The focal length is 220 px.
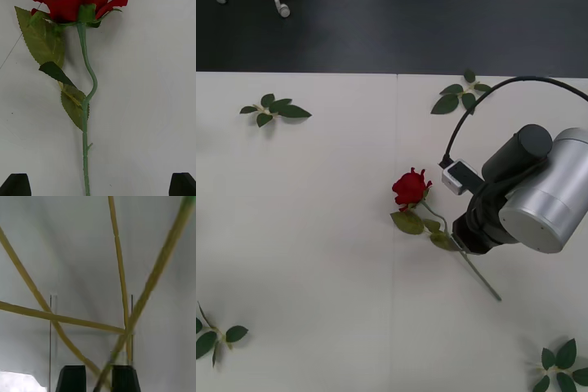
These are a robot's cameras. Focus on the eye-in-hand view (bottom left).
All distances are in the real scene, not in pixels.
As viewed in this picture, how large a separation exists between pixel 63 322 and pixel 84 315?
0.014 metres

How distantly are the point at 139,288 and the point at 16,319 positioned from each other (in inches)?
3.19

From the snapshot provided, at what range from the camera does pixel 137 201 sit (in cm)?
13.3

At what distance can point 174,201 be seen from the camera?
134 mm

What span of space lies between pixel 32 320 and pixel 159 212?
0.353 feet

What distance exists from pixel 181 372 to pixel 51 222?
12.9 centimetres

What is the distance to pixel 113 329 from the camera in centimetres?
14.1

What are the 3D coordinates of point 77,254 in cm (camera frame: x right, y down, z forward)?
(-1.3, -2.6, 13.6)

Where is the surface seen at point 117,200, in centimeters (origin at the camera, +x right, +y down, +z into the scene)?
(1.3, -6.1, 13.3)

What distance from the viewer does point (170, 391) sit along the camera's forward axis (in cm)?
14.6

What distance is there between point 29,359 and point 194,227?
0.447ft

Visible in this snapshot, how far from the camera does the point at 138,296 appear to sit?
14.0 centimetres

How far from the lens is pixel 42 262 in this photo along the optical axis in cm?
13.7

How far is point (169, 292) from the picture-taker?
0.457ft

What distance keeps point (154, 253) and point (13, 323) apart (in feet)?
0.330

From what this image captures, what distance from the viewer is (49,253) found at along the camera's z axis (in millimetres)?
136

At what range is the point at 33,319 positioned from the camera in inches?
5.49

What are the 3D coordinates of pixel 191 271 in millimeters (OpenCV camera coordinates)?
(61, -15, 137)
